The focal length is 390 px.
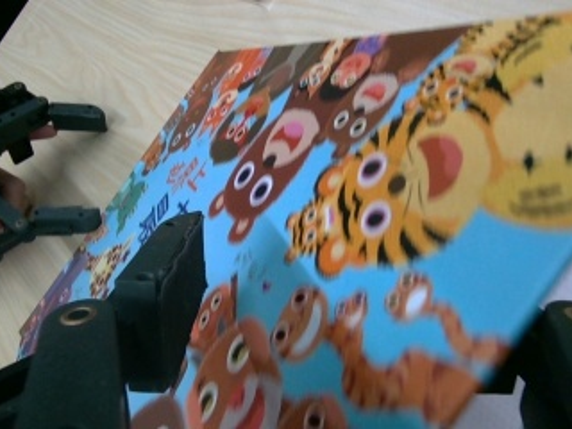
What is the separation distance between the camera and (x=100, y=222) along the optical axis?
0.27 metres

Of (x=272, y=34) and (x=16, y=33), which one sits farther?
(x=16, y=33)

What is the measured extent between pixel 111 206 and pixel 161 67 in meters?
0.13

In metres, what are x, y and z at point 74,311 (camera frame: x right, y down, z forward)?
(-0.037, 0.017, 0.066)

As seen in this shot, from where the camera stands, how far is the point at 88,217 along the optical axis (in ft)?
0.84

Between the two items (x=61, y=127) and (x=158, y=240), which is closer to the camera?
(x=158, y=240)

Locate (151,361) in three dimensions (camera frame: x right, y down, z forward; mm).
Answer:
(-26, 28, 73)

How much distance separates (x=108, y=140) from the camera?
0.32 m

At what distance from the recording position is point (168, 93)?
0.30m

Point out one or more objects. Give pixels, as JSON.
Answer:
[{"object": "cover", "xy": [394, 222]}]

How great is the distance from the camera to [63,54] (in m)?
0.38

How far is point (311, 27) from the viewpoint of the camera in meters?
0.27

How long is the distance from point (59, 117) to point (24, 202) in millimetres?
80

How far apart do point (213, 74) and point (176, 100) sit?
0.06 m

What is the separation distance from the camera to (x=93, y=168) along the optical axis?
0.32 metres

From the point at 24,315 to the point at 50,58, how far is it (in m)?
0.26

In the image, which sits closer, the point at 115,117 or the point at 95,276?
the point at 95,276

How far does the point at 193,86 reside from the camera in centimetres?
27.0
